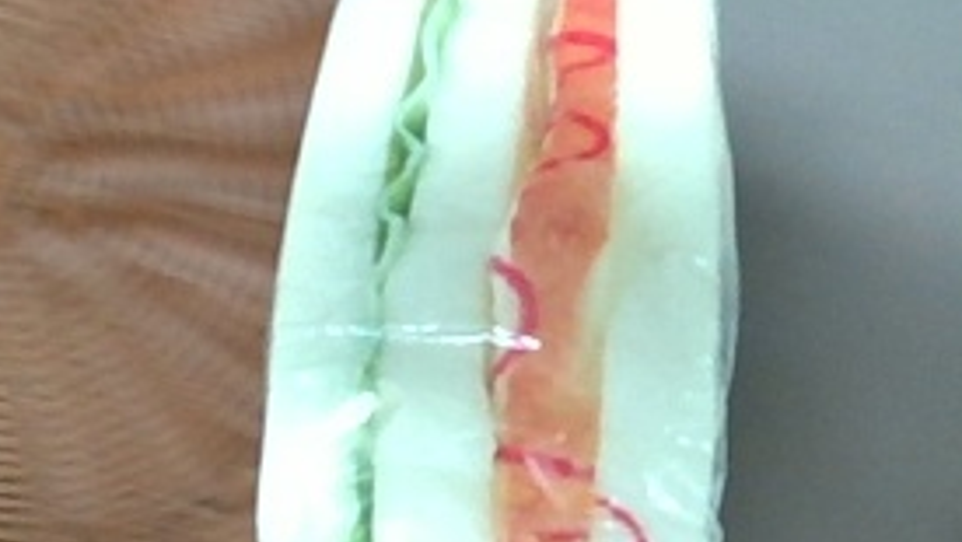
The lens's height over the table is 341 millimeters.
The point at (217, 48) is 16 millimeters above the table.
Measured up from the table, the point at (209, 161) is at 15 millimeters.
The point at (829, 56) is 0 millimeters above the table.
